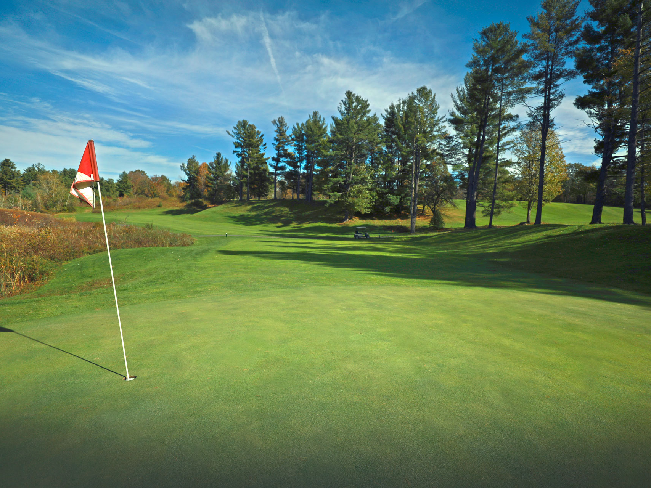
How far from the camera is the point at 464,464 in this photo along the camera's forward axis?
2.39 m

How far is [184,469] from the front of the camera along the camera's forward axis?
2.43m

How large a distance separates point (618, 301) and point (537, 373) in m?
6.61

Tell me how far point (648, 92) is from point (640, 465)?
25.0 meters

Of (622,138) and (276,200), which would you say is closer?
(622,138)

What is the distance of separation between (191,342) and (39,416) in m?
1.99

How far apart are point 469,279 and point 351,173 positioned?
36727mm

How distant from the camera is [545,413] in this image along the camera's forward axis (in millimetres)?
3016

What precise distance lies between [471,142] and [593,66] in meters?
13.2

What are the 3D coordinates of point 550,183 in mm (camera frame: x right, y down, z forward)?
(23542, -6322, 33250)

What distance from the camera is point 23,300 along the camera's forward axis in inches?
356

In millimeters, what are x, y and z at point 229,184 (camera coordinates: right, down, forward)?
(-21079, -13117, 73814)

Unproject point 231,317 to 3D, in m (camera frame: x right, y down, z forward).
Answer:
(-1.80, 1.42, 6.50)

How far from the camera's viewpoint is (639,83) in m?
16.5

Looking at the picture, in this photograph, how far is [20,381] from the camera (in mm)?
3881

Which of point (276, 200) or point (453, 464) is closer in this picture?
point (453, 464)

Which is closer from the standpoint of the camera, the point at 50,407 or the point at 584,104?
the point at 50,407

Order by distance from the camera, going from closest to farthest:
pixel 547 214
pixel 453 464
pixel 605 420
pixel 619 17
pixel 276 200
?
pixel 453 464 → pixel 605 420 → pixel 619 17 → pixel 547 214 → pixel 276 200

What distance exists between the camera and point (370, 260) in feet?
54.4

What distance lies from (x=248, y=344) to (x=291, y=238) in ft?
89.1

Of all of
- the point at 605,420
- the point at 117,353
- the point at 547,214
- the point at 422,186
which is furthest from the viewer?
the point at 547,214

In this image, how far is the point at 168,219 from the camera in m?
45.9

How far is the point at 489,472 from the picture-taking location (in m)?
2.30
